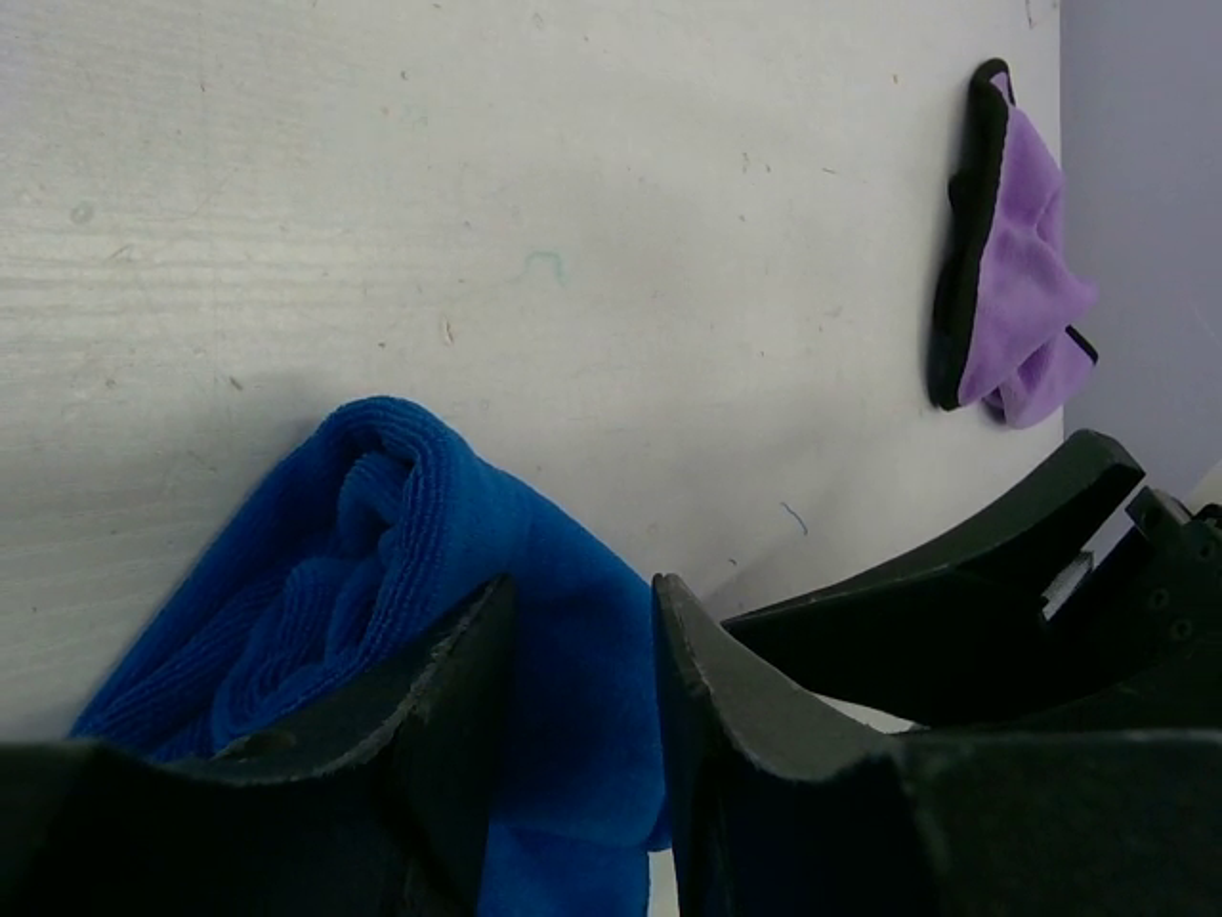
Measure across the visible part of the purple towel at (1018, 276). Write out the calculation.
Actual size: about 17.1 cm
Endpoints: (1009, 422), (1029, 121)
Size in the image = sqrt((1029 - 1009)^2 + (422 - 121)^2) = 302 px
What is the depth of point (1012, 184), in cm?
40.6
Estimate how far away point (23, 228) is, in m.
0.12
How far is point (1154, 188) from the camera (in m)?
0.59
